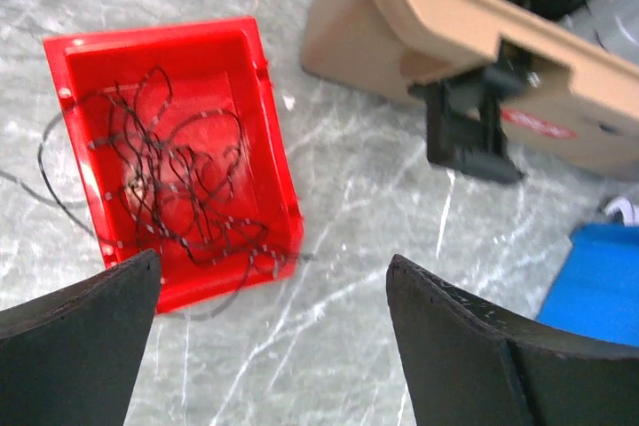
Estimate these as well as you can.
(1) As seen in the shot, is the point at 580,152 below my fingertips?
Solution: nope
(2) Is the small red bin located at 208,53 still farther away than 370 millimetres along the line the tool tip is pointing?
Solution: nope
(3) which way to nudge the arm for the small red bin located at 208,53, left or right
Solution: left
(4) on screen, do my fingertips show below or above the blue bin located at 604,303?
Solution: above
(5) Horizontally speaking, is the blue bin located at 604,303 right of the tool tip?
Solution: yep
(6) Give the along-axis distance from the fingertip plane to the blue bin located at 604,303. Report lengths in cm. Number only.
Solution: 8.8
